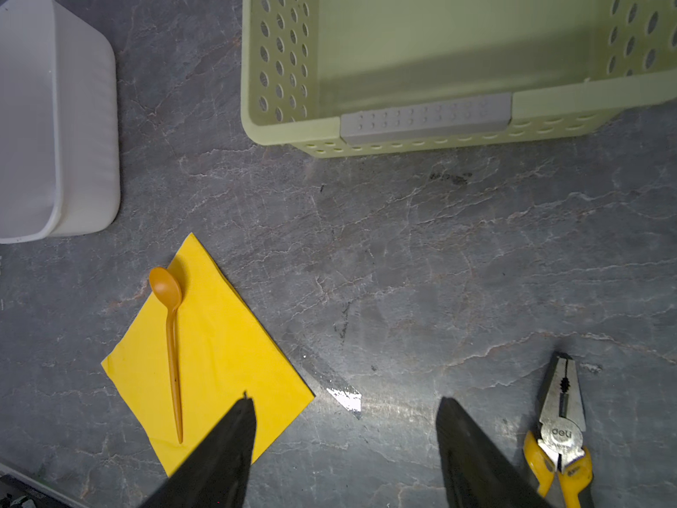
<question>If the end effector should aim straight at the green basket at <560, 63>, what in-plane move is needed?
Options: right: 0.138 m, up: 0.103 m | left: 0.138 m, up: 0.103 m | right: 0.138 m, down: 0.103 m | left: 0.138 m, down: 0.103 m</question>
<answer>right: 0.138 m, up: 0.103 m</answer>
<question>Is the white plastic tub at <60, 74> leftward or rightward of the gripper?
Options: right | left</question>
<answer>left</answer>
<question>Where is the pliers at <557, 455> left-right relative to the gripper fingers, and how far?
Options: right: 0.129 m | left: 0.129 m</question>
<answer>right: 0.129 m</answer>
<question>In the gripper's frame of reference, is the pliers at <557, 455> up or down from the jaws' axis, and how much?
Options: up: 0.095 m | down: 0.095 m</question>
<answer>down: 0.095 m</answer>
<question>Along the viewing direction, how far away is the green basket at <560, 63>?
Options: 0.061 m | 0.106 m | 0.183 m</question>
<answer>0.183 m</answer>
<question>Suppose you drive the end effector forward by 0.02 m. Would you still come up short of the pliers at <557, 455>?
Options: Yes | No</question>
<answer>Yes</answer>
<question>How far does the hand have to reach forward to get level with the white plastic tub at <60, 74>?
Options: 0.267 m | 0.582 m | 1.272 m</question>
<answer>0.267 m</answer>
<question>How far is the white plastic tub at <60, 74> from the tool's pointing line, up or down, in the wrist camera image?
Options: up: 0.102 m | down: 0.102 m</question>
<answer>up: 0.102 m</answer>
